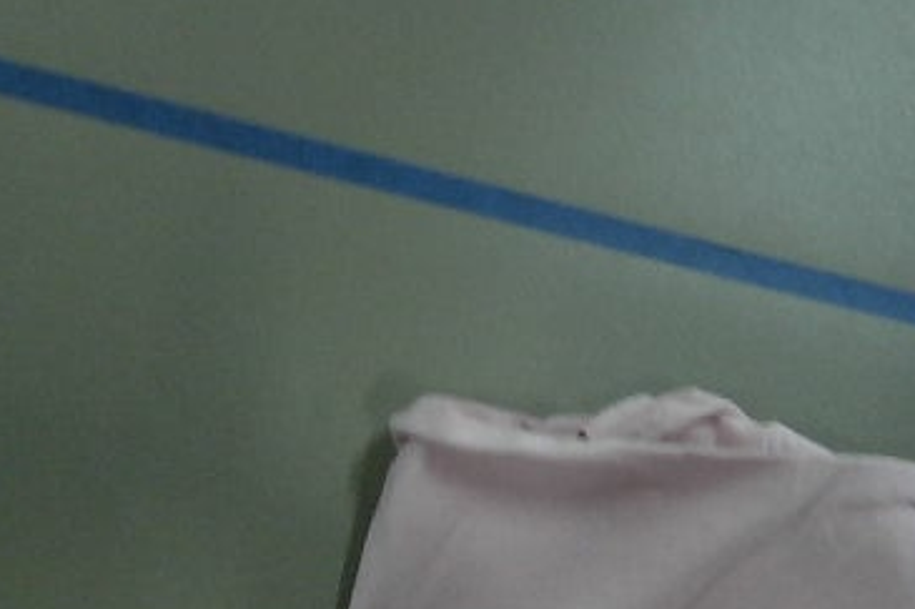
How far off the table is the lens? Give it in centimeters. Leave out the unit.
30
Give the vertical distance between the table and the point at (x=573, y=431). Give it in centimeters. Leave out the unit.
0
